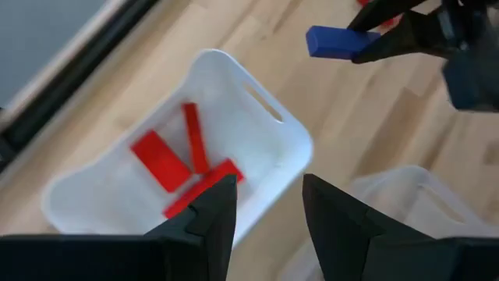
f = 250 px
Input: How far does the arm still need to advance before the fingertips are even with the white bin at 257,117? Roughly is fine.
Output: 20 centimeters more.
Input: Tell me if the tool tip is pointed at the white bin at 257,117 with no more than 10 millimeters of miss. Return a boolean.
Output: False
